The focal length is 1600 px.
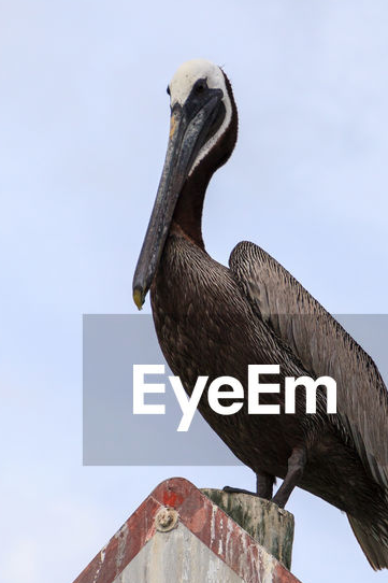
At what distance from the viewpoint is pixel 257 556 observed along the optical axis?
2.51 metres

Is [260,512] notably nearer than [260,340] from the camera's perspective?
Yes

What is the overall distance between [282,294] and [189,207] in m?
0.46

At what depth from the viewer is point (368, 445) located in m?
5.64

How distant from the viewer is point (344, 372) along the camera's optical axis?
18.3 feet

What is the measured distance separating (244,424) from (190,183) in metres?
1.00

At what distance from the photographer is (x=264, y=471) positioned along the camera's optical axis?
5.30 m

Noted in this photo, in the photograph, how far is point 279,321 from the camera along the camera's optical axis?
5.42 m

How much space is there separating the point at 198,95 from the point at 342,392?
1.20 m

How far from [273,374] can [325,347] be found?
1.30 feet

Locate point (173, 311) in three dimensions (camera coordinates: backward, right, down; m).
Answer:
(-5.29, -0.07, 0.07)

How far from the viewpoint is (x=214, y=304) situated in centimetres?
528

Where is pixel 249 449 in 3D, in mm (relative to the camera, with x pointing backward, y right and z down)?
(-5148, 180, 508)

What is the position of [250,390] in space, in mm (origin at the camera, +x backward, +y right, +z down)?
(-5249, 187, 327)

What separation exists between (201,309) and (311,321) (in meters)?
0.47

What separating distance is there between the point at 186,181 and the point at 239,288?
0.49 metres

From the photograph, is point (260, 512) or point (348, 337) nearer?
point (260, 512)

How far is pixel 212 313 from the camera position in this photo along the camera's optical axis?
5.27m

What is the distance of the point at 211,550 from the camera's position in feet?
8.36

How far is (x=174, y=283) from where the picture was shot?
5287mm
